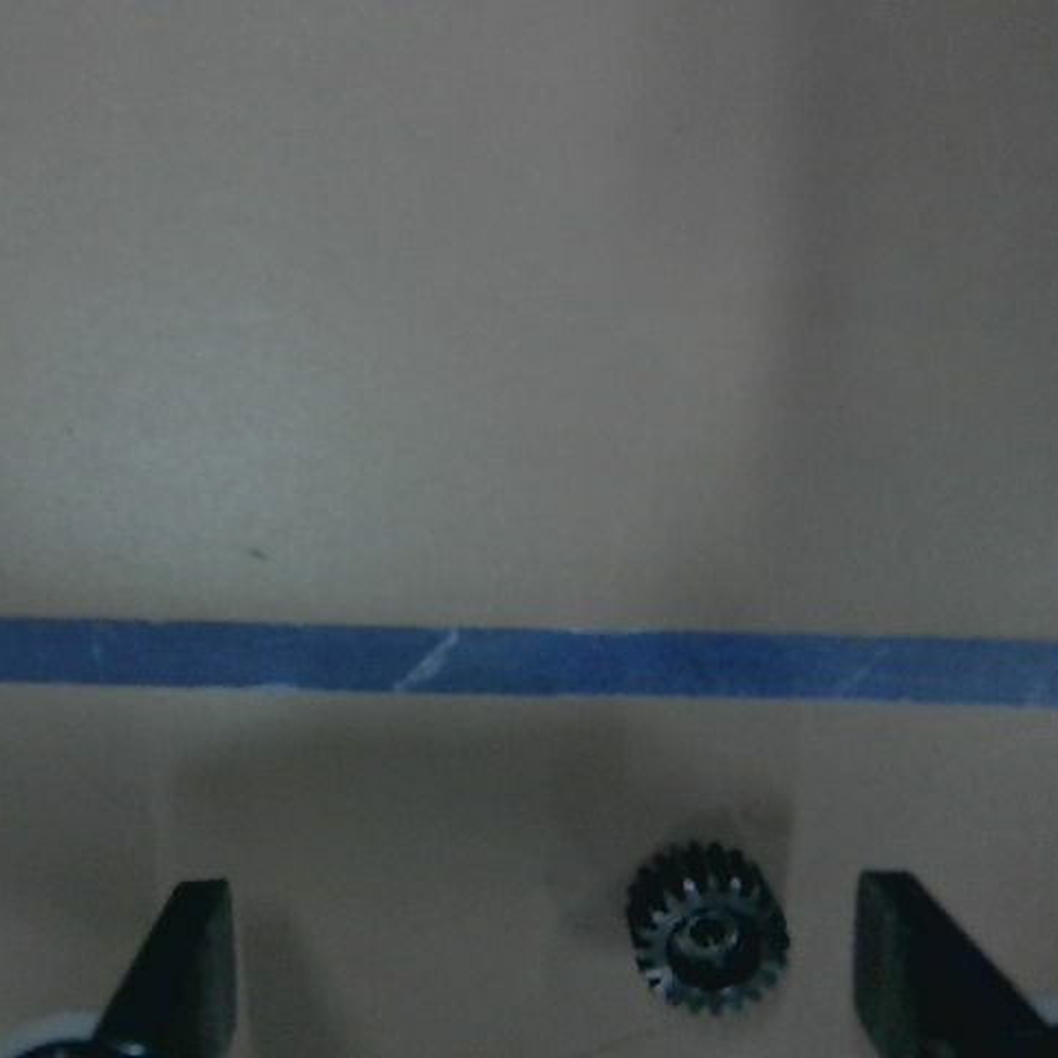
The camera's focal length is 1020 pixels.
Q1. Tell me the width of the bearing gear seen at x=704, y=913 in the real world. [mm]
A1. 21 mm

